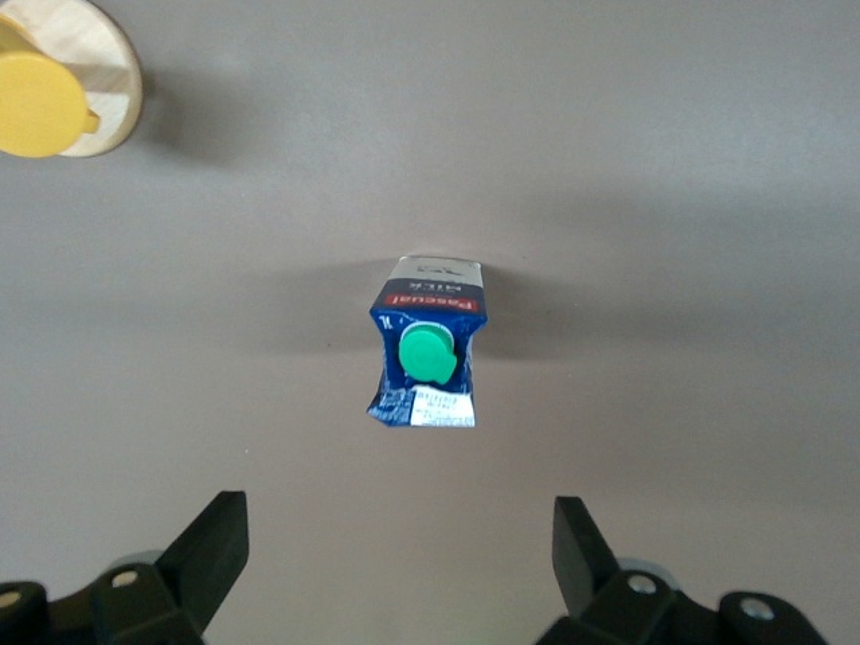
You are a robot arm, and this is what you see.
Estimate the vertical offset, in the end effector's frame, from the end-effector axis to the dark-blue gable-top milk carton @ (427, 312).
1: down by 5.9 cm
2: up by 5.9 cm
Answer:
2: up by 5.9 cm
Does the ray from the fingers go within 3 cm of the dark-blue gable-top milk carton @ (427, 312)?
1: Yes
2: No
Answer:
2: No
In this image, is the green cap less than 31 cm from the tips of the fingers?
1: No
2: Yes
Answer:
2: Yes
